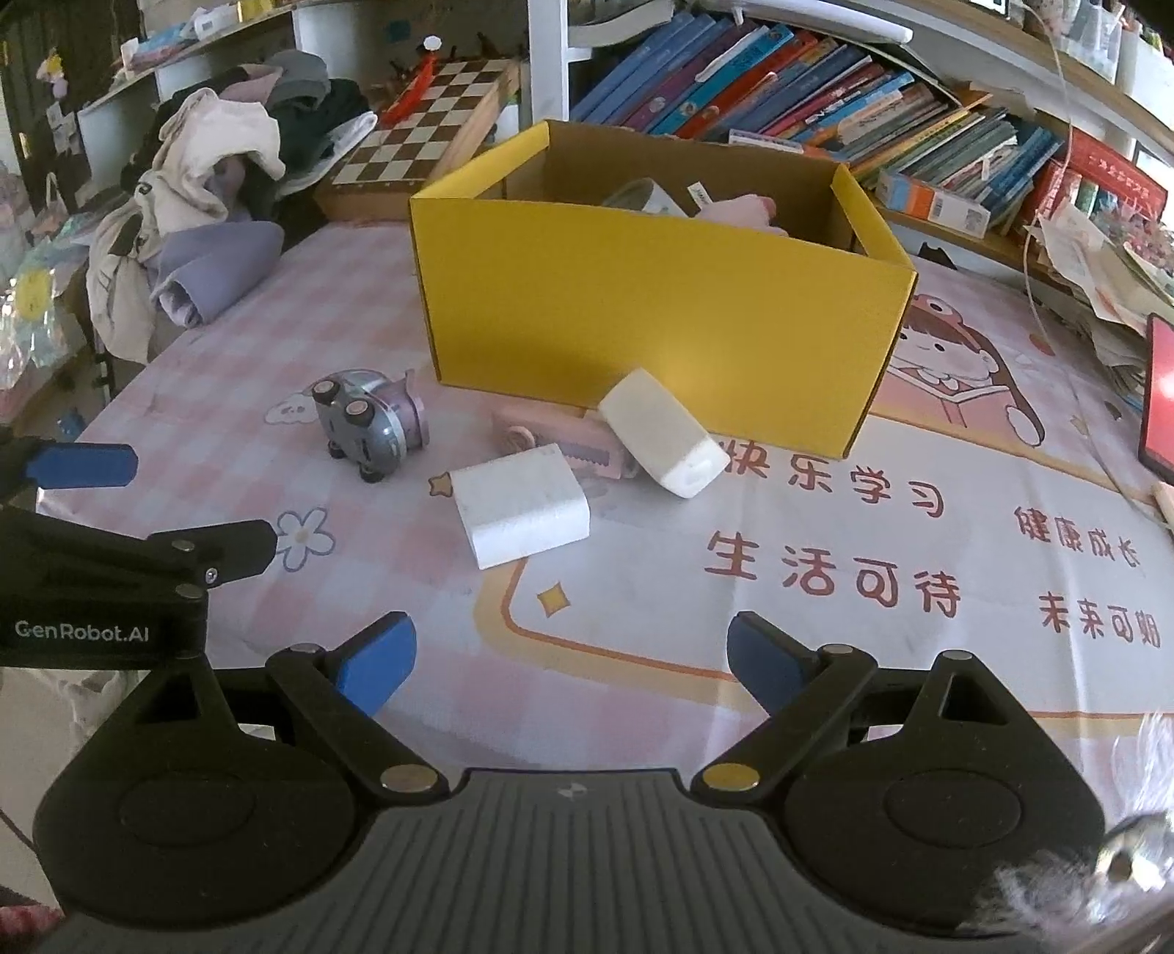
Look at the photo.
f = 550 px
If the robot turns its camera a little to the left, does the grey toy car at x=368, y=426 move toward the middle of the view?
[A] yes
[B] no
A
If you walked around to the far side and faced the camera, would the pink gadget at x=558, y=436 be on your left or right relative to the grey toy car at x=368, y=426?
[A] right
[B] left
B
